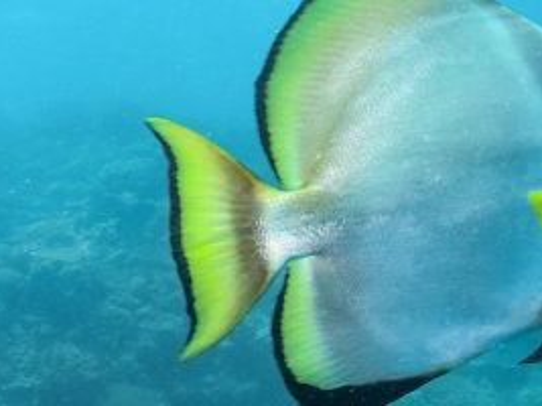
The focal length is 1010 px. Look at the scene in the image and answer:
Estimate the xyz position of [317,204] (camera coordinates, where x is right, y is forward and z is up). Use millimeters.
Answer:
(35, 807, -1)

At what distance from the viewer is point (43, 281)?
1068 cm

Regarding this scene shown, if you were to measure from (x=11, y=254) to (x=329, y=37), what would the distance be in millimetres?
11213

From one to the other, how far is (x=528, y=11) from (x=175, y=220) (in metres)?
86.2

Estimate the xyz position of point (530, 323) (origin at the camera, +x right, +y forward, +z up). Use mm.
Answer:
(203, 882, -97)

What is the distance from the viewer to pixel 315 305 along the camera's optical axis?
2.73ft

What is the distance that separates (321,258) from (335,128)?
10 centimetres

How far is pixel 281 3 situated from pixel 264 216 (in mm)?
81143

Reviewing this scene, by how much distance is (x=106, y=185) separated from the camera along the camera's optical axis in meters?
14.7

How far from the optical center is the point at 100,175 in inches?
603

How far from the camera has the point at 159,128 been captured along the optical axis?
77 centimetres

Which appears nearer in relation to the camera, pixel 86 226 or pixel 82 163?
pixel 86 226

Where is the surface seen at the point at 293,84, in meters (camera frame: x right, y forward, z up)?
(0.02, 0.83, 0.09)

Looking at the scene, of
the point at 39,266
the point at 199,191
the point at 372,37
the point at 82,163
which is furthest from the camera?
the point at 82,163

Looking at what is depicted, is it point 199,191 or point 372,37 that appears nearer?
point 199,191

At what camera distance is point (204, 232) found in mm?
732

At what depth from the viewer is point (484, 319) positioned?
86 centimetres

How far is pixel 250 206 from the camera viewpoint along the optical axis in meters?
0.75

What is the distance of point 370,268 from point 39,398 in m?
8.28

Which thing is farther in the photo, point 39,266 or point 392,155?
point 39,266

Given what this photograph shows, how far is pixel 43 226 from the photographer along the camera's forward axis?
42.0 ft

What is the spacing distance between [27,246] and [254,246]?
11605mm

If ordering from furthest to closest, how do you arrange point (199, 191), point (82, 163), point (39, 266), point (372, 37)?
1. point (82, 163)
2. point (39, 266)
3. point (372, 37)
4. point (199, 191)
